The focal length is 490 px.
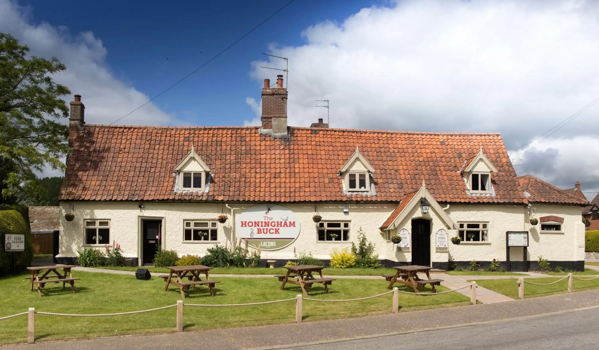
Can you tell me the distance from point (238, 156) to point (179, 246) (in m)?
5.40

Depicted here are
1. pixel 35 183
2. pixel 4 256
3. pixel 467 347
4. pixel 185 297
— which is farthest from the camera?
pixel 35 183

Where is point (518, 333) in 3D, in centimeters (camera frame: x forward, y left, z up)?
(1125, -503, -364)

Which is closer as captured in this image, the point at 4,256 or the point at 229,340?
the point at 229,340

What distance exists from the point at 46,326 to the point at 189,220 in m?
11.7

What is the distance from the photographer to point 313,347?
10219 millimetres

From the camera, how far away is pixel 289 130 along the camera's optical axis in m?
26.5

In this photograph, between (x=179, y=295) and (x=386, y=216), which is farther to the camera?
(x=386, y=216)

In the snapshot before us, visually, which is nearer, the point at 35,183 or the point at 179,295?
the point at 179,295

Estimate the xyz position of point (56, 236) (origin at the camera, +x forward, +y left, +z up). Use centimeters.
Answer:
(2378, 1178, -296)

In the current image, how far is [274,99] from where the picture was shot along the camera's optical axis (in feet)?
84.7

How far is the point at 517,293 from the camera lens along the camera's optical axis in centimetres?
1650

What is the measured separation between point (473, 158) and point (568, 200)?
17.3ft

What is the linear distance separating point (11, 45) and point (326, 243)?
18.3 metres

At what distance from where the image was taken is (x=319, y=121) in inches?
1244

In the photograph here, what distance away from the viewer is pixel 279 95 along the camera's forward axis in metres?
25.7

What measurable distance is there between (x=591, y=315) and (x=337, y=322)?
23.2 feet

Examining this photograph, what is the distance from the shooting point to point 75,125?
82.3 feet

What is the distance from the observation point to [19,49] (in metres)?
24.5

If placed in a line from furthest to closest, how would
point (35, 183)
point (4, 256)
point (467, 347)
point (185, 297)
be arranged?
point (35, 183), point (4, 256), point (185, 297), point (467, 347)

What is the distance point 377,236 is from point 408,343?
1294 centimetres

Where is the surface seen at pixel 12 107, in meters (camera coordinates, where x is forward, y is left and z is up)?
(24.67, 14.45, 3.39)

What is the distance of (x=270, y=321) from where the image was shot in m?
12.3
